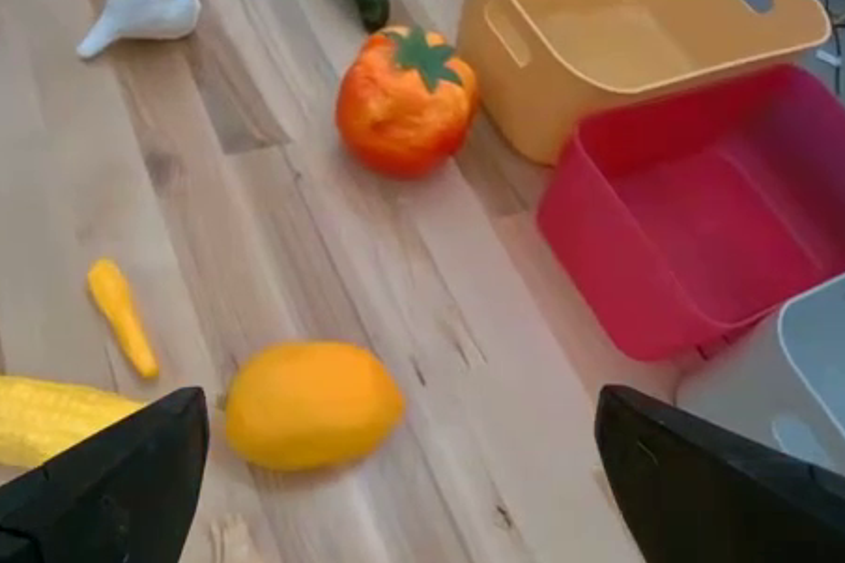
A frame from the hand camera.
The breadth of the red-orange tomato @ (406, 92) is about 69 mm.
